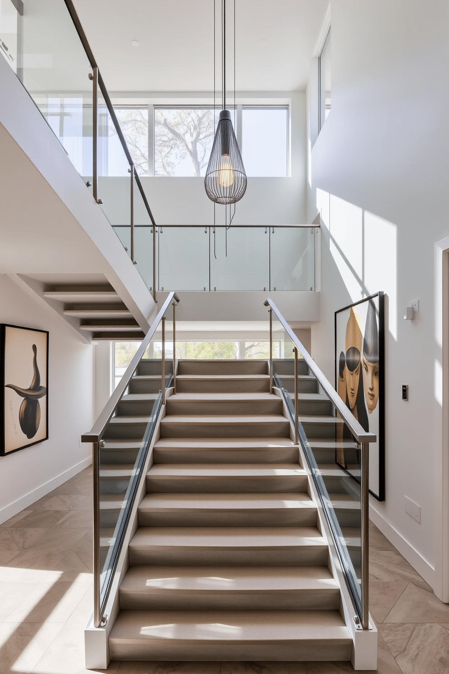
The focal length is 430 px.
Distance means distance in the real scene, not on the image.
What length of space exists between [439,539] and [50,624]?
246 centimetres

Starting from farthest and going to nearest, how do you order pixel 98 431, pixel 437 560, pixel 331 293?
pixel 331 293, pixel 437 560, pixel 98 431

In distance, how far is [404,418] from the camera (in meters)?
3.40

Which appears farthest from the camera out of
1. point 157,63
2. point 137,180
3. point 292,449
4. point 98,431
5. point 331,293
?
point 157,63

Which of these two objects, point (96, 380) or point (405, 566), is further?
point (96, 380)

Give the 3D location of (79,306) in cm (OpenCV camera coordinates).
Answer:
(-182, -38, 544)

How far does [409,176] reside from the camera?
11.0ft

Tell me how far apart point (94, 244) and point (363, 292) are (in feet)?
8.85

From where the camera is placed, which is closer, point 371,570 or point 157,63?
point 371,570

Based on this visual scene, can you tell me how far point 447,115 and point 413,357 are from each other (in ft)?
5.41

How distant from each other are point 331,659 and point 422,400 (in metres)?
1.74

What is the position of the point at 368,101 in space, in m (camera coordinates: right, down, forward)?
(1.41, -2.32, 4.25)

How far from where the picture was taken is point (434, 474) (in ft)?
9.52

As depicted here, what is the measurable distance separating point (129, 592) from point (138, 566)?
260 mm

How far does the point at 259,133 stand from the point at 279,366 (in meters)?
6.03

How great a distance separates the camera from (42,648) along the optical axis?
2328mm

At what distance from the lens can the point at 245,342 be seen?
28.6 feet

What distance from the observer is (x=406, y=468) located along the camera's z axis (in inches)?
133

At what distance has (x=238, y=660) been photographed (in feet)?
7.21

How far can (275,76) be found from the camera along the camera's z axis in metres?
7.83

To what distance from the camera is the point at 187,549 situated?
267cm

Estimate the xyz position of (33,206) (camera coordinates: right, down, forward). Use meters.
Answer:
(-1.18, -0.80, 2.67)

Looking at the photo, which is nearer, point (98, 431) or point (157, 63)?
point (98, 431)
